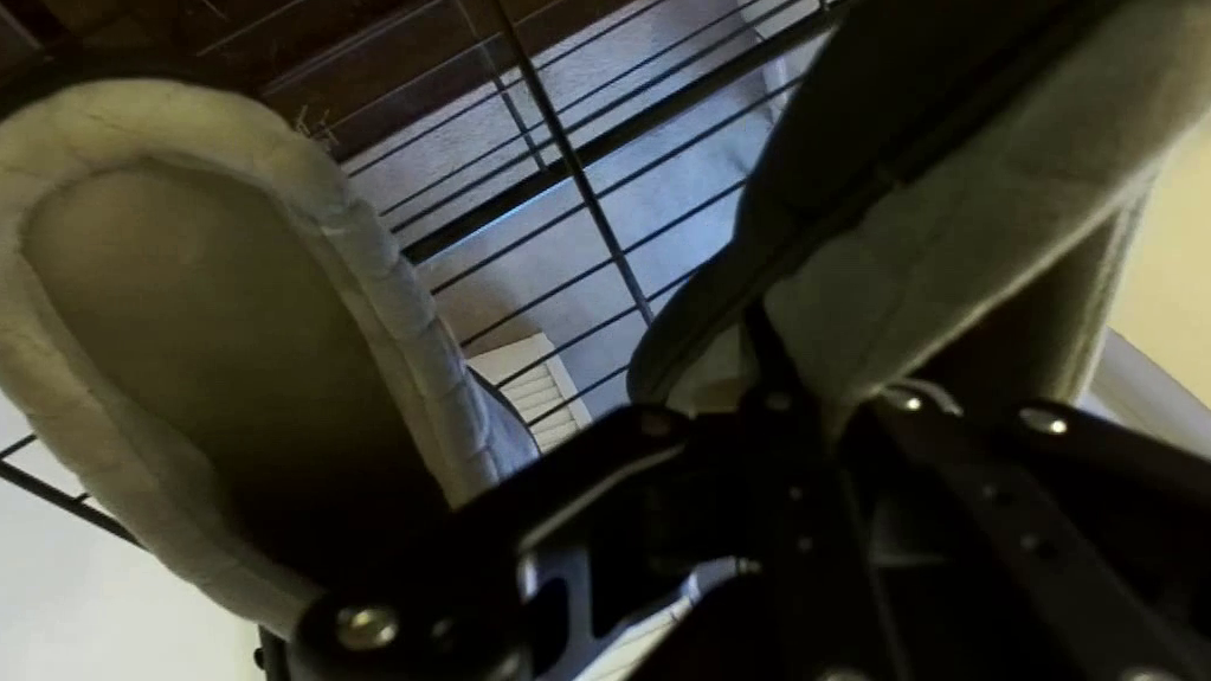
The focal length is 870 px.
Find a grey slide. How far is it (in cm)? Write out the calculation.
Pixel: (192, 303)
Endpoints: (39, 437), (364, 204)
Size in the image = sqrt((364 - 39)**2 + (437 - 204)**2) = 400 px
True size ~ 9.1 cm
Distance = focal length * true size / size in the image = 870 * 9.1 / 400 = 19.8 cm
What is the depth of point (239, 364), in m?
0.223
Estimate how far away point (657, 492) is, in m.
0.115
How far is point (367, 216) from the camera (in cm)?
20.2
